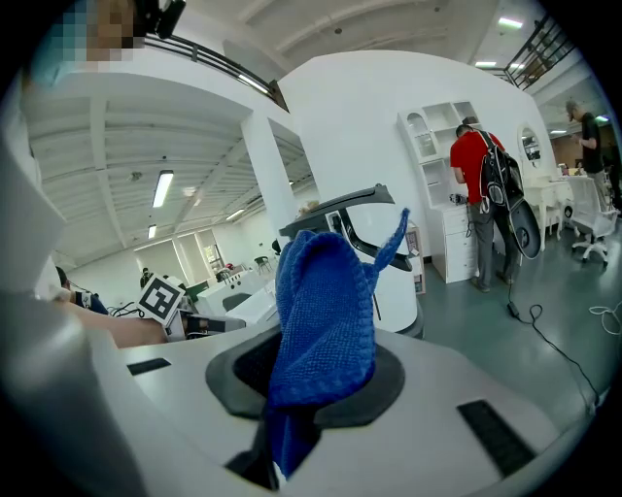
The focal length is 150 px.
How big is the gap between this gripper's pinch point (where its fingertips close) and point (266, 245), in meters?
5.63

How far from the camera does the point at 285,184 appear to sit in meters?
1.42

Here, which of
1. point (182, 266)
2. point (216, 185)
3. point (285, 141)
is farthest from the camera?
point (182, 266)

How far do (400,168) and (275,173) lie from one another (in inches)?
60.01

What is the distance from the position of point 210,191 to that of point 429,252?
4606 millimetres

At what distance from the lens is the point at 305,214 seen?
839 mm

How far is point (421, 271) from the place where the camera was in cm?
117.0

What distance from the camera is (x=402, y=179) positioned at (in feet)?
5.15

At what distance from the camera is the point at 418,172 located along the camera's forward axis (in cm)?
135.2

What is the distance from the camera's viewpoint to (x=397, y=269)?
26.84 inches

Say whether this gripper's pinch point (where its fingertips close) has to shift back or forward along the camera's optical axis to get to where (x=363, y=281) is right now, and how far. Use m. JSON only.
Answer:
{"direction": "back", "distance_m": 0.038}

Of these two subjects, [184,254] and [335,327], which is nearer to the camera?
[335,327]

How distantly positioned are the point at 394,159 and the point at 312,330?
2.15m

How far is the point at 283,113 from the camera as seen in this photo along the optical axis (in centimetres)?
173.9

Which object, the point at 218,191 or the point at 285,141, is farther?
the point at 218,191

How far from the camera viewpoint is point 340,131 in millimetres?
1715

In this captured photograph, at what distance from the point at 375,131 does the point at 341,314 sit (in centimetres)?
227.2

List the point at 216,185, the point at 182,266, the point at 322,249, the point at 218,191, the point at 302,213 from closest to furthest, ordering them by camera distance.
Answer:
the point at 322,249 → the point at 302,213 → the point at 216,185 → the point at 218,191 → the point at 182,266

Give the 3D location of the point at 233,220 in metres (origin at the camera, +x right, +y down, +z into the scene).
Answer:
(-2.972, -1.005, 5.427)

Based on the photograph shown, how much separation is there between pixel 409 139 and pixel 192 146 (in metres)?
2.81

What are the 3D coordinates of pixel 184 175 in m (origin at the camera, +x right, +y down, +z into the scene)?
(-2.271, -1.298, 2.045)

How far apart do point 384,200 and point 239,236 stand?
602.6cm

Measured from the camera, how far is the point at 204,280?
16.626 ft

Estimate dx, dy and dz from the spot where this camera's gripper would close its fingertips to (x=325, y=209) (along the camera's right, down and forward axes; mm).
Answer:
(96, -250, 657)

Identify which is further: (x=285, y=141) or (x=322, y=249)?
(x=285, y=141)

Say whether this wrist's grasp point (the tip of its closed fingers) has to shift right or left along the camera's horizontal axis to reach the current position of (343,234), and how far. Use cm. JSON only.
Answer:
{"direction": "right", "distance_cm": 18.5}

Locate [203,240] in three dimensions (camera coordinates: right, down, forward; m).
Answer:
(-4.112, -0.226, 5.042)
